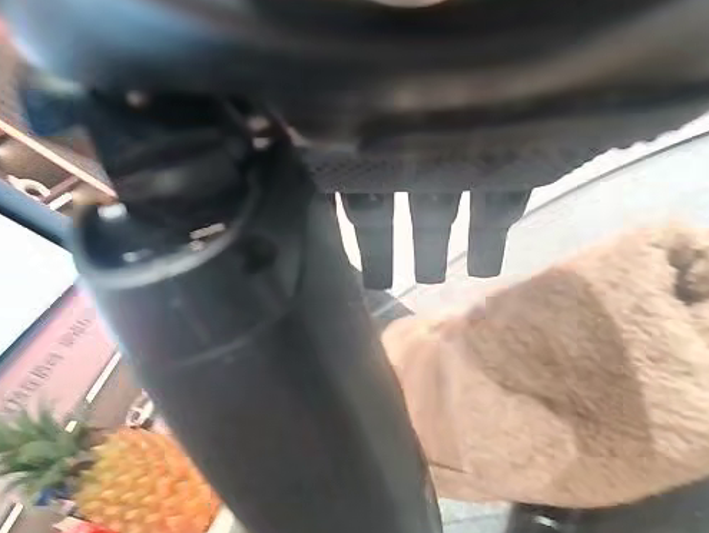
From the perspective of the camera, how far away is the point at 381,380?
7.5 centimetres

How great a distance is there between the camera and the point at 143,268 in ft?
0.191

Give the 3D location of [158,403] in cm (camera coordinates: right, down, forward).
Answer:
(-2.8, 2.0, 6.4)

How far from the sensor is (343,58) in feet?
0.153

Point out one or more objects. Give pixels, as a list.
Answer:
- pineapple (115, 474)
- fuzzy cloth (580, 368)

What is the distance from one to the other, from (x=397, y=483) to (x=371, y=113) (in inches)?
2.48

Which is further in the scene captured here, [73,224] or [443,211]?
[443,211]

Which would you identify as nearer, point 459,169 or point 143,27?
point 143,27

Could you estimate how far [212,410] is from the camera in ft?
0.206

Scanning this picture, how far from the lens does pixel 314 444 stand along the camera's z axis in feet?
0.220

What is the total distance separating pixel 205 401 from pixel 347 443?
23 mm

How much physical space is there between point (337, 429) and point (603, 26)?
6.2 centimetres

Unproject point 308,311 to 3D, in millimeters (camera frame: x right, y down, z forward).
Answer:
(-6, 6, 62)

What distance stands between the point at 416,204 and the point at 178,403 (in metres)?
0.060

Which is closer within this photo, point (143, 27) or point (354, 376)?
point (143, 27)

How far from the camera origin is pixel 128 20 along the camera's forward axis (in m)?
0.046

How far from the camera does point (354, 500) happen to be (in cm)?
7.3

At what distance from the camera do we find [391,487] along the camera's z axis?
0.248 ft
